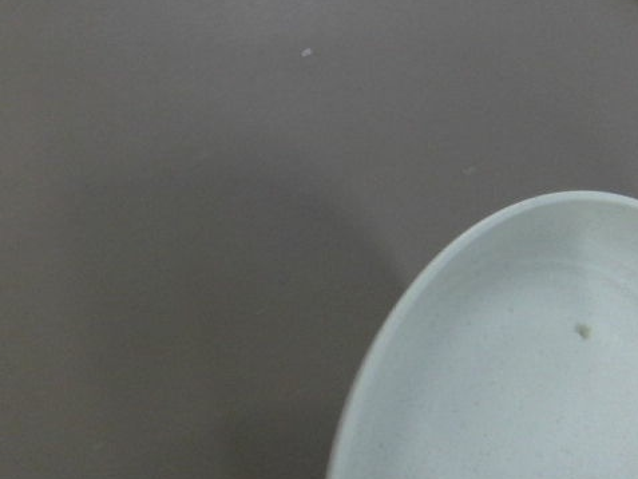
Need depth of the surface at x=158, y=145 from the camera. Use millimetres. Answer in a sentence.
The surface at x=158, y=145 lies at roughly 236 mm from the camera.
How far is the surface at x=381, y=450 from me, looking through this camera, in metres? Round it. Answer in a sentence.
Relative to the camera, the surface at x=381, y=450 sits at a depth of 0.19 m.
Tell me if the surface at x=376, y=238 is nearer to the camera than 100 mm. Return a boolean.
false
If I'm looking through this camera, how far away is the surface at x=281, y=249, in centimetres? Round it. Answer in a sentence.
The distance between the lens and the surface at x=281, y=249 is 25 cm.
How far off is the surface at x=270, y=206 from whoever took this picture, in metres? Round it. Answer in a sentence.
The estimated depth of the surface at x=270, y=206 from the camera is 0.25 m.
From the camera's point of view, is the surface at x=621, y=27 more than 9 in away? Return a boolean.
true
